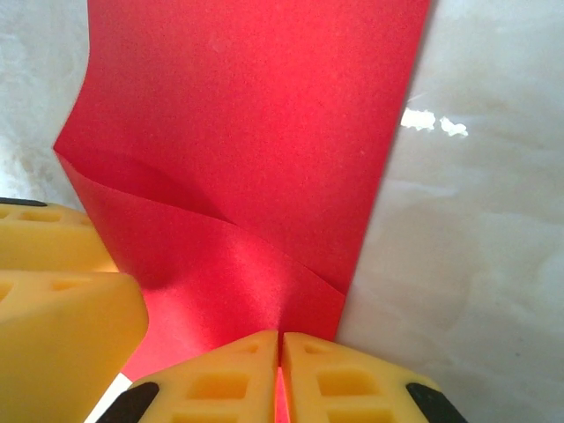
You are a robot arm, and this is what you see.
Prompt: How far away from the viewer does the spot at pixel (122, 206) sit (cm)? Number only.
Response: 11.1

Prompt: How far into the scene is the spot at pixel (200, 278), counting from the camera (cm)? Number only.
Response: 10.0

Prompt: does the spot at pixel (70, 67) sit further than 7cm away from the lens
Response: Yes.

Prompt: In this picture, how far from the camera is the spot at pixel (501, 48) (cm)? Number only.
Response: 5.1

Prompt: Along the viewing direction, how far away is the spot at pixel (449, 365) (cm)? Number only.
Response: 6.8

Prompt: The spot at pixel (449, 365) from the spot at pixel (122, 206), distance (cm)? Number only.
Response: 10.1

